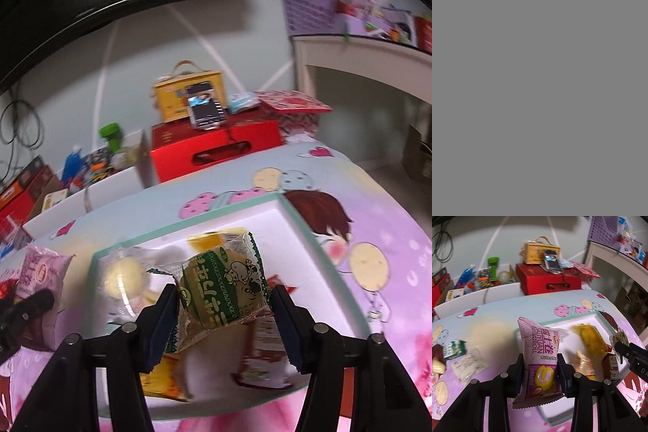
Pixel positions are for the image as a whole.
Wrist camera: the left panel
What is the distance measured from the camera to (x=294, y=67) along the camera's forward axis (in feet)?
1.975

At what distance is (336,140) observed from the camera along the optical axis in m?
0.878

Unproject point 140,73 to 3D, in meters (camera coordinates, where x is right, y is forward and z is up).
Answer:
(-0.250, 0.524, 0.478)

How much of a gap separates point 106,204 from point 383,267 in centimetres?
55.3

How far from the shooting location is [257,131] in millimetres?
483

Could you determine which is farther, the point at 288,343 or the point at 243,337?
the point at 243,337

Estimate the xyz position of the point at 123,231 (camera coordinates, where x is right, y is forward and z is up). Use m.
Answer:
(-0.164, 0.336, -0.025)

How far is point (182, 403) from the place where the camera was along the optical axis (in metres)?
0.133

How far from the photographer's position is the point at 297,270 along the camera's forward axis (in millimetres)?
218

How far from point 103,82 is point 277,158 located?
2.024 feet

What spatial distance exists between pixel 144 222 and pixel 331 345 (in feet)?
1.097

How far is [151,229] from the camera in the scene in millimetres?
325

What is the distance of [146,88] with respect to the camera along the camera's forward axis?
1.854 feet

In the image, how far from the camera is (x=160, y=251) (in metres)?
0.281

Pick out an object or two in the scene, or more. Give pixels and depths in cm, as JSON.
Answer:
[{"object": "green-printed biscuit packet", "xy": [226, 289], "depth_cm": 11.1}]

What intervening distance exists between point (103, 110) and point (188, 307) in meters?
0.733

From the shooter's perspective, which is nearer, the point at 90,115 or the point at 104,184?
the point at 104,184

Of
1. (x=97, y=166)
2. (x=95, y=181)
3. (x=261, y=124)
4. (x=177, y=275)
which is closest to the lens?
(x=177, y=275)
